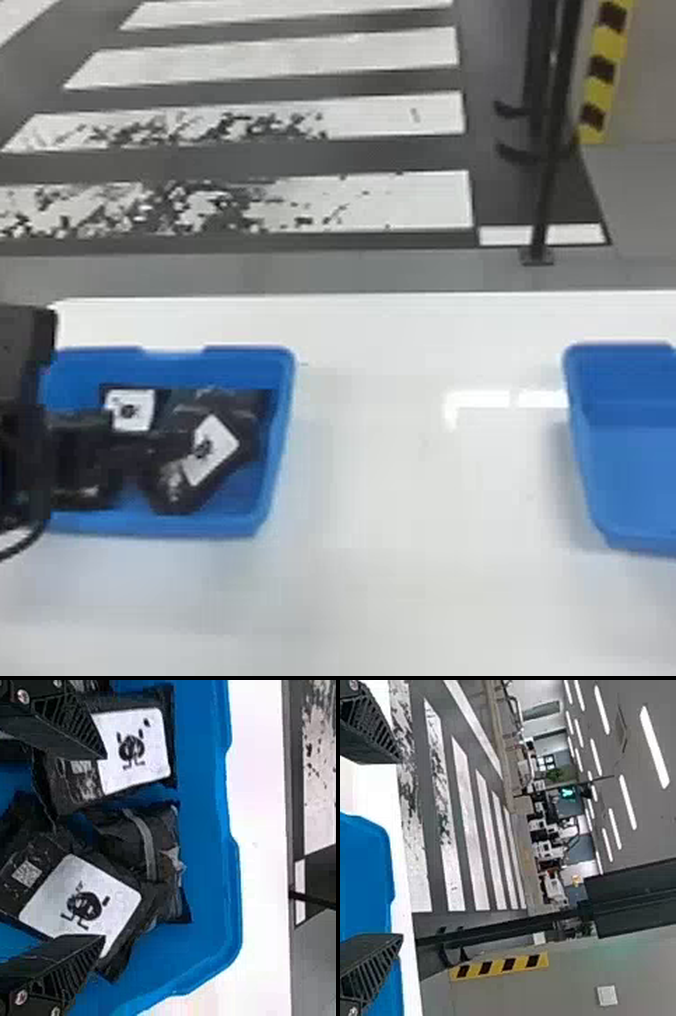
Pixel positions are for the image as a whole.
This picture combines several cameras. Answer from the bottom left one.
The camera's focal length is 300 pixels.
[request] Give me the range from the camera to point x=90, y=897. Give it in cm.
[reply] 23.6 cm
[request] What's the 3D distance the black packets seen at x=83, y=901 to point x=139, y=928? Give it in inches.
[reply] 1.9 in
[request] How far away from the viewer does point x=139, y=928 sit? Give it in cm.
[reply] 24.8 cm
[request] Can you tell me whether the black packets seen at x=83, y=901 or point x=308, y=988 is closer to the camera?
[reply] The black packets seen at x=83, y=901
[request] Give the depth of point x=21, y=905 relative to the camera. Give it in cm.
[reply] 22.2 cm
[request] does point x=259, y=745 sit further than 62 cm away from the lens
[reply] No
